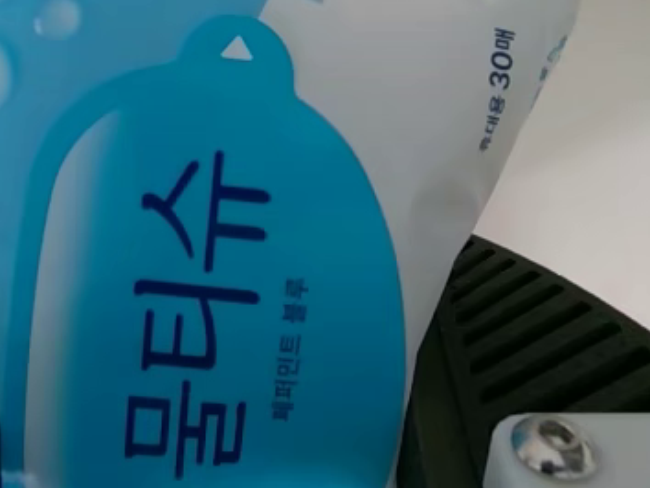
Input: For this photo, is pixel x=557, y=144 or pixel x=470, y=463 closer to the camera?
Output: Pixel x=470, y=463
Input: Can you tell how far the wet wipes pack near x=175, y=114 is from the camera?
Output: 0.075 m
Input: For this image, determine the depth of pixel x=101, y=318.
Output: 0.079 m
Input: Depth order question: does pixel x=162, y=85 come after pixel x=619, y=246 going away from the camera? True or false?
Output: False
Input: Find the depth of pixel x=41, y=301.
Output: 0.078 m
Input: Between the wet wipes pack near x=175, y=114 and pixel x=41, y=301, how far is it?
Output: 0.026 m
